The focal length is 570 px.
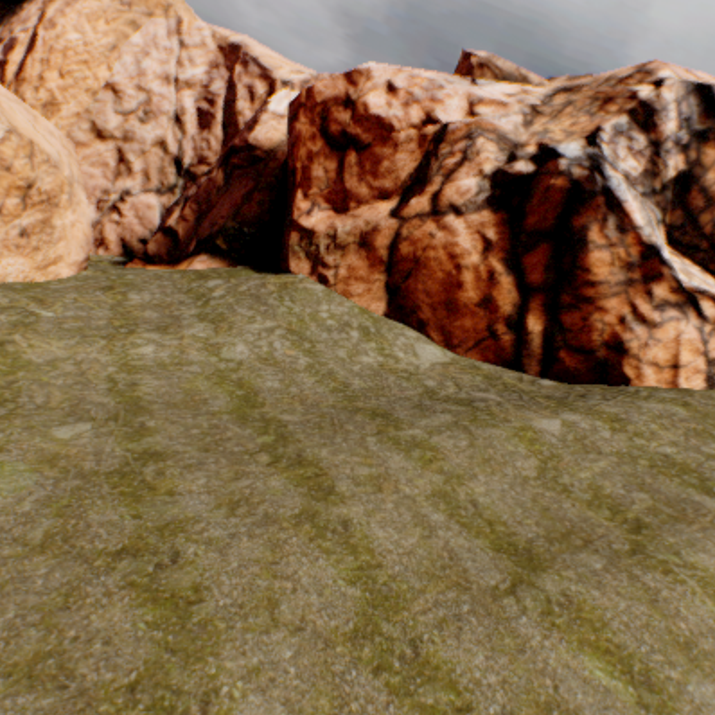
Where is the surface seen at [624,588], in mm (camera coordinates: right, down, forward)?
(4987, 4313, 10255)

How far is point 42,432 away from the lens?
1413 centimetres

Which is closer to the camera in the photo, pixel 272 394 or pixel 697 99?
pixel 272 394

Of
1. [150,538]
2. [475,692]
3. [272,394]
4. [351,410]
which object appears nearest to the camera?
[475,692]

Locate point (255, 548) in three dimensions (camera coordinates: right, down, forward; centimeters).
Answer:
(-177, 341, 1021)

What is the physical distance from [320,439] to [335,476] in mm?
2004

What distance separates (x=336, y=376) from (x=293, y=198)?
14.0m

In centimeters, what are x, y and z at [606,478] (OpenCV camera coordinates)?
(630, 308, 1402)

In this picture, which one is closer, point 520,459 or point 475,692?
point 475,692

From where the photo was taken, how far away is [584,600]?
9.85 metres

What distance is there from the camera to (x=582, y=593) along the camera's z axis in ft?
32.9

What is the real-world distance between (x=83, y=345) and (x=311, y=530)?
1228 cm

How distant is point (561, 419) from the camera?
54.3 feet

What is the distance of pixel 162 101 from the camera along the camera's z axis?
56210 mm

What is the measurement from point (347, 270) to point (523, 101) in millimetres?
11688

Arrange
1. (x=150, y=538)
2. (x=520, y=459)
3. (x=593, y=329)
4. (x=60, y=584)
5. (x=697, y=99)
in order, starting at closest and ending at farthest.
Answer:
(x=60, y=584), (x=150, y=538), (x=520, y=459), (x=593, y=329), (x=697, y=99)

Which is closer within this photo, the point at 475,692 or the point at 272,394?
the point at 475,692

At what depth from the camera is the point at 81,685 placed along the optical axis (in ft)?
24.0

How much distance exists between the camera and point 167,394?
1724cm

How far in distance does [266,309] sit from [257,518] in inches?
550

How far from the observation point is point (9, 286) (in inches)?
966

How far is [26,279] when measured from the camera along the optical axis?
85.8 ft

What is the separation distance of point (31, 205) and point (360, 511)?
69.2ft
